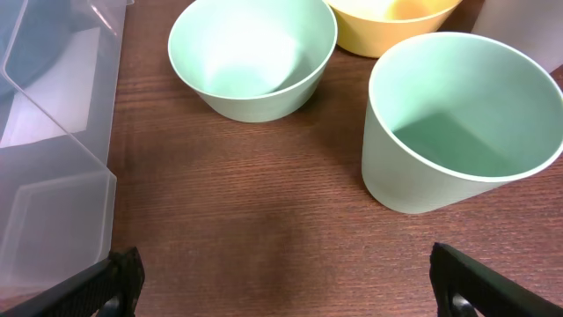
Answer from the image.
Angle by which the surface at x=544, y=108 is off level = 82°
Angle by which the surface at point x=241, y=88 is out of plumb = 89°
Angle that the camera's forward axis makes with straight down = 27°
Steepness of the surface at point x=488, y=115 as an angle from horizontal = 85°
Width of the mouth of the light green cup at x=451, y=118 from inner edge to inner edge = 2.8 inches
